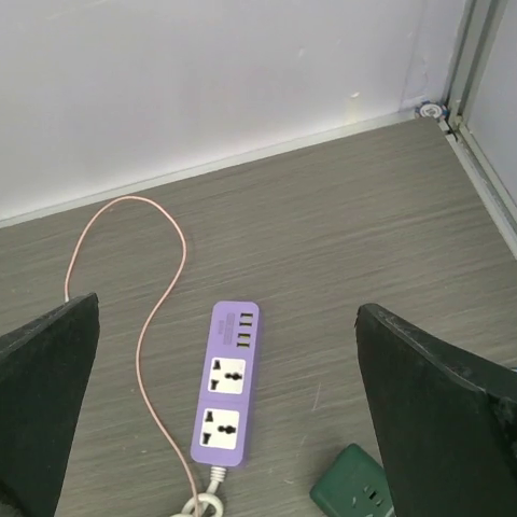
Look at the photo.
Question: Pick the item nearer the photo's right edge: the dark green cube adapter at (350, 492) or the purple plastic power strip at (233, 344)?
A: the dark green cube adapter
B: the purple plastic power strip
Answer: A

Question: Working up from the photo's lower edge, would the dark green cube adapter at (350, 492) be met sooner than the purple plastic power strip at (233, 344)?
A: yes
B: no
Answer: A

Question: If the dark green cube adapter at (350, 492)'s image x-coordinate (increasing rightward) were mistakenly reported using the purple plastic power strip at (233, 344)'s, would the value be too small or too large?
A: too small
B: too large
Answer: A

